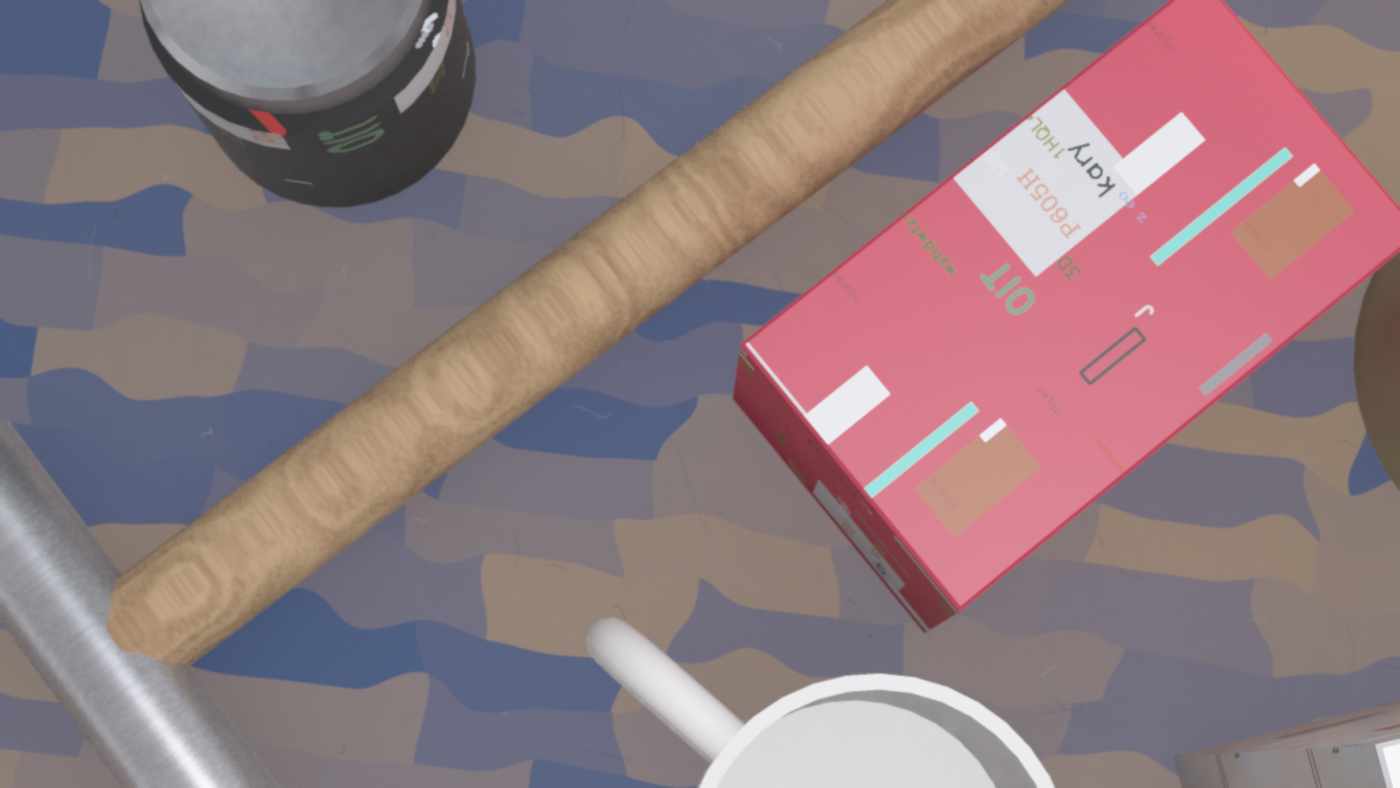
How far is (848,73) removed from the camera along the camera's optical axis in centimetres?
62.1

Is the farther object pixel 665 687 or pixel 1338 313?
pixel 1338 313

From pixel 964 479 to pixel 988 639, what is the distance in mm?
86

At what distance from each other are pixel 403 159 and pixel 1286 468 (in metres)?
0.21

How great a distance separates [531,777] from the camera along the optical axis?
625 mm

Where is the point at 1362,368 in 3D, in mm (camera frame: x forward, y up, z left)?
(630, 6, -147)

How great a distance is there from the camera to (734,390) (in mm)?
621

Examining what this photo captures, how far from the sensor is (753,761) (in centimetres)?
62.1

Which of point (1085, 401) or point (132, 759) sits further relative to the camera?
point (132, 759)

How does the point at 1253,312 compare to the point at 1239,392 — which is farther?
the point at 1239,392

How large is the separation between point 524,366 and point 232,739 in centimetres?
10.1

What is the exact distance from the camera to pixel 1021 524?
552 millimetres

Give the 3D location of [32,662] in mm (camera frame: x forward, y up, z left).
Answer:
(610, -58, 144)

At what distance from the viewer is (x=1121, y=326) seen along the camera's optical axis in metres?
0.56

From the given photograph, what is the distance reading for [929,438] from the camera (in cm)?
55.4

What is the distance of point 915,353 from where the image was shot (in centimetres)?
55.6

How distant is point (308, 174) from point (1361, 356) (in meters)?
0.24
